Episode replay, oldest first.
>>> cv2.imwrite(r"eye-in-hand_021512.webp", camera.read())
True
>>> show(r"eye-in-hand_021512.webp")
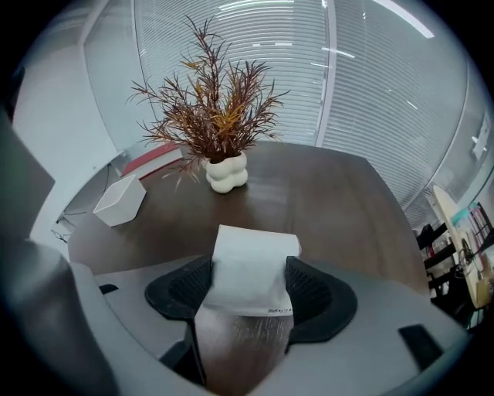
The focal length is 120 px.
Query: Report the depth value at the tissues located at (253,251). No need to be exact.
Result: about 97mm
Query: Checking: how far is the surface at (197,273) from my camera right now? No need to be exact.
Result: about 68mm
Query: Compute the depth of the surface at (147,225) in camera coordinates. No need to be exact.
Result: about 214mm
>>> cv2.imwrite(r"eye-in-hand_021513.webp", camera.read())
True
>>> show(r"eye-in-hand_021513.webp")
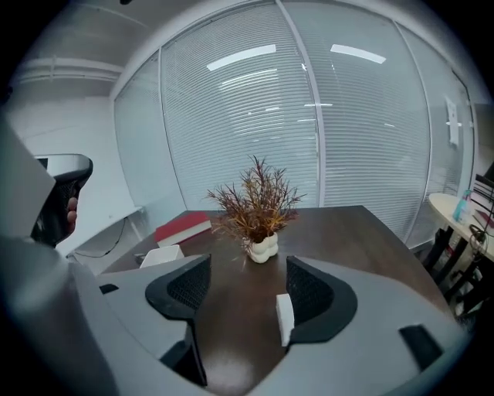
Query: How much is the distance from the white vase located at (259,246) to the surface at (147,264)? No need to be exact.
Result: about 372mm
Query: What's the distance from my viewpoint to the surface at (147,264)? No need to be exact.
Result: about 279mm
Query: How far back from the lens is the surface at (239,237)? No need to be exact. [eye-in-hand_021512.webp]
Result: about 101mm
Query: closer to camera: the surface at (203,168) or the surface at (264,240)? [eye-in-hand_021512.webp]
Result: the surface at (264,240)
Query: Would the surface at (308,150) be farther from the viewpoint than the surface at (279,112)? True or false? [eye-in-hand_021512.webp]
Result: false
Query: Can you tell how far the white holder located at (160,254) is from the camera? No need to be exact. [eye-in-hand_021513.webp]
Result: about 335mm
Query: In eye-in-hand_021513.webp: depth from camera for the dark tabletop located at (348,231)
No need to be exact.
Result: about 354mm
